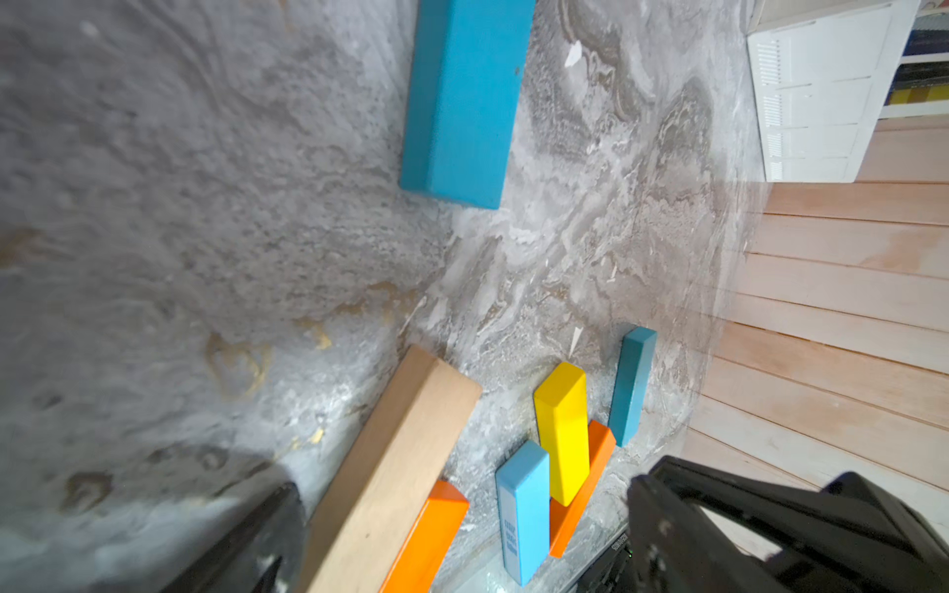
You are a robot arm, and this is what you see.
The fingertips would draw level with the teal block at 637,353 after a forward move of 140 millimeters.
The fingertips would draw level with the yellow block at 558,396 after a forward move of 71 millimeters.
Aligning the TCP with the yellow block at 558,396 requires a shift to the right.
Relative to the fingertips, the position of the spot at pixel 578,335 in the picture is higher.
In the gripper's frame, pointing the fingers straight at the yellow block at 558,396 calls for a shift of 48 millimeters right and 30 millimeters down.
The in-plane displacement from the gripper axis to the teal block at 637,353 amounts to 127 millimeters right and 53 millimeters down.
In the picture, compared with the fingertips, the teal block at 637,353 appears higher.
